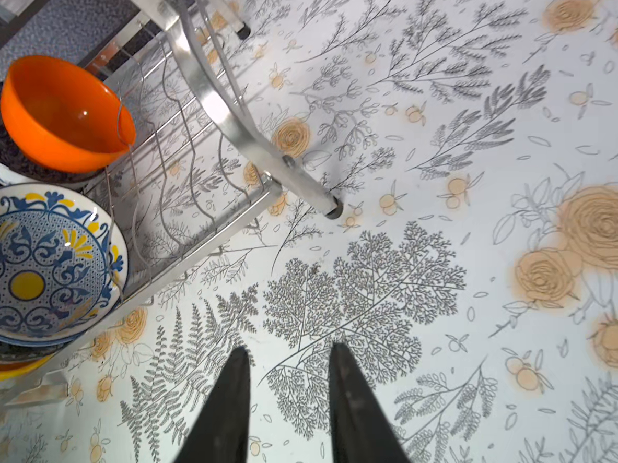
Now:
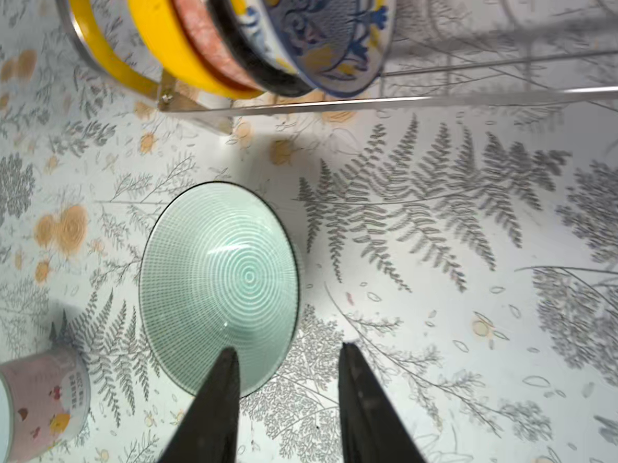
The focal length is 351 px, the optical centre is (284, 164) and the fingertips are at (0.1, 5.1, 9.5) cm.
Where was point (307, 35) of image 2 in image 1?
[74, 298]
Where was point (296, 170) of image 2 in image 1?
[116, 397]
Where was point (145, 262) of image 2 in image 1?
out of view
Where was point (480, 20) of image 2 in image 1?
[193, 228]
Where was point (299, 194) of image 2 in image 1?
[122, 417]
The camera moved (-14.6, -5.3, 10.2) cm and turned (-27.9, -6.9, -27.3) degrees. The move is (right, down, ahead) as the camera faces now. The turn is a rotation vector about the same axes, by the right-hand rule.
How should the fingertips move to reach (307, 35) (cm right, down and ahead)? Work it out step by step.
In image 1: (74, 298)
Lens distortion: small
Without the rotation = (74, 298) rotated by (27.9, 6.9, 27.3) degrees = (131, 30)
Disparity in x = 131 − 307 = -176 px
Pixels from centre = 131 − 284 = -153 px
Depth = (focal length × move right − pixels from centre × move ahead) ÷ disparity = (351 × (-14.6) − (-153) × 10.2) ÷ (-176) = (-5124.6 − (-1560.6)) ÷ (-176) = -3564 ÷ (-176) = 20.2 cm
Right of the camera ≈ 1.3 cm
Down from the camera ≈ -7.0 cm
Offset = (right, down, depth) − fingertips = (1.3, -7.0, 20.2) − (0.1, 5.1, 9.5) = (1.2, -12.1, 10.7) cm
Would closing now pinch that exact spot? no
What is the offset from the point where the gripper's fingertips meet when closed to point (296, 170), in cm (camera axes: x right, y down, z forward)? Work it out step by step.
In image 1: (116, 397)
Lens distortion: small
Without the rotation = (116, 397) rotated by (27.9, 6.9, 27.3) degrees = (145, 126)
Disparity in x = 145 − 296 = -151 px
Pixels from centre = 145 − 284 = -139 px
Depth = (focal length × move right − pixels from centre × move ahead) ÷ disparity = (351 × (-14.6) − (-139) × 10.2) ÷ (-151) = (-5124.6 − (-1417.8)) ÷ (-151) = -3706.8 ÷ (-151) = 24.5 cm
Right of the camera = (x − centre x) × depth ÷ focal length = (296 − 284) × 24.5 ÷ 351 = 0.8 cm
Down from the camera = (y − centre y) × depth ÷ focal length = (170 − 164) × 24.5 ÷ 351 = 0.4 cm
Offset = (right, down, depth) − fingertips = (0.8, 0.4, 24.5) − (0.1, 5.1, 9.5) = (0.7, -4.7, 15.0) cm
Would closing now pinch that exact spot? no
